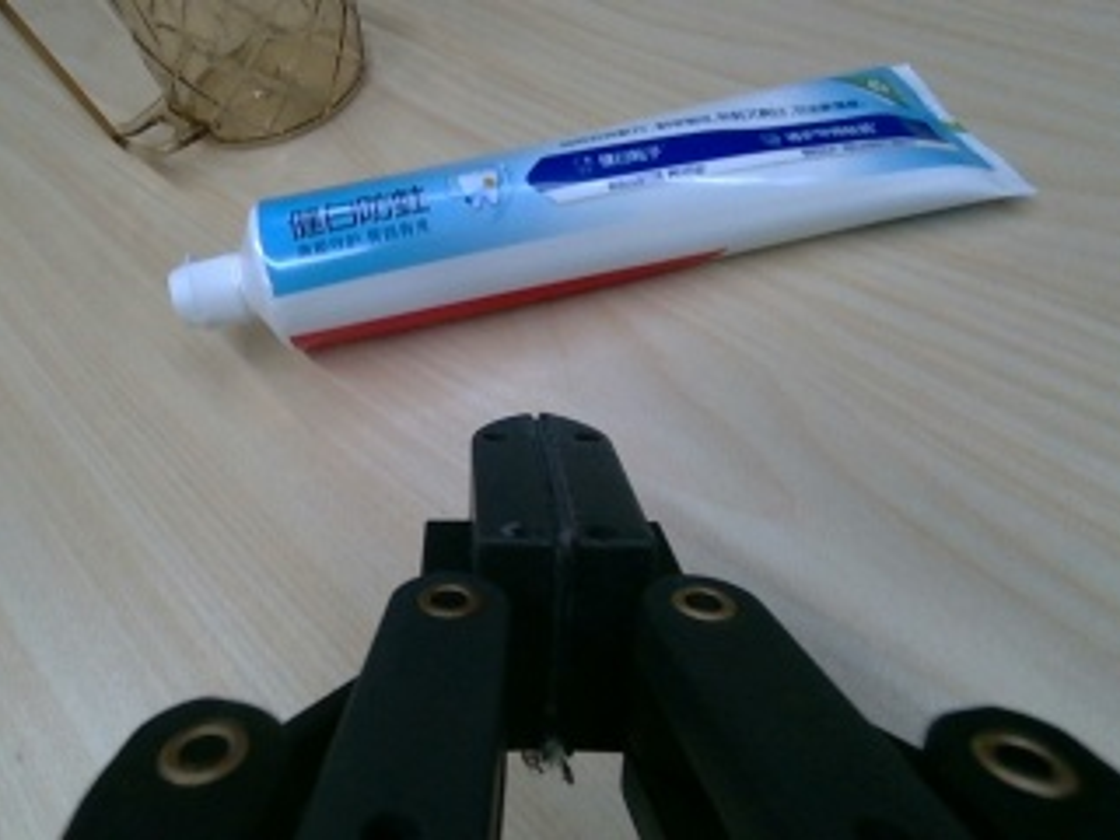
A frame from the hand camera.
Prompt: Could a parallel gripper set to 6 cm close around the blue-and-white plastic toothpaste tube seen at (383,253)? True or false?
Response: True

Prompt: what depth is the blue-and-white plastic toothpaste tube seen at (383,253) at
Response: 17.8 cm

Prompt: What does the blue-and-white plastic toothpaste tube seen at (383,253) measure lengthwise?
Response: 20.5 cm

